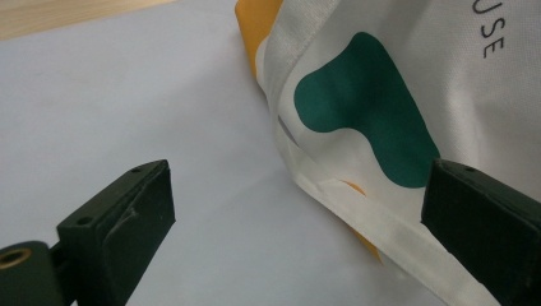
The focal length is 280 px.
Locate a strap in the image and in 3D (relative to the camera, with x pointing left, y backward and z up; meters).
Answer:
[383,223], at (-0.077, -0.185, -0.048)

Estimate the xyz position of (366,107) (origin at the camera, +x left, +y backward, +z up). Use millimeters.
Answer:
(-69, -195, 32)

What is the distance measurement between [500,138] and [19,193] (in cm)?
31.5

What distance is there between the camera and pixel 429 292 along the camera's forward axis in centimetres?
21.0

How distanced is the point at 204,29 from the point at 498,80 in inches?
10.98

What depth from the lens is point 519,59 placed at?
0.119 meters

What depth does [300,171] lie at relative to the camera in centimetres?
21.1

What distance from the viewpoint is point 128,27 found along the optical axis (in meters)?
0.300

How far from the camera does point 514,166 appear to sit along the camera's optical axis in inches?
5.65

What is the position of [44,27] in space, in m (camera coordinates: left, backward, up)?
(0.253, -0.308, 0.141)

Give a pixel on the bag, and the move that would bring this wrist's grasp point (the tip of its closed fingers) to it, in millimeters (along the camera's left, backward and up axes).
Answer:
(408, 109), offset (-73, -52, 33)

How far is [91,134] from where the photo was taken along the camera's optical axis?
23.5 centimetres

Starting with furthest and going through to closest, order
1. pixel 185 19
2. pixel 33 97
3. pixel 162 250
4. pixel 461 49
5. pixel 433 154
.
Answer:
pixel 185 19 → pixel 33 97 → pixel 162 250 → pixel 433 154 → pixel 461 49

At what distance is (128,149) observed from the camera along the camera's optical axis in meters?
0.232

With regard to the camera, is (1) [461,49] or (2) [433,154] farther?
(2) [433,154]

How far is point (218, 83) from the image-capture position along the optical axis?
27.8 cm

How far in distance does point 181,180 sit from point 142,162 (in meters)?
0.037

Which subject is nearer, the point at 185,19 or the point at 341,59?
the point at 341,59

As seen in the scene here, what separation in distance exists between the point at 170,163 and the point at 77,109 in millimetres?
101
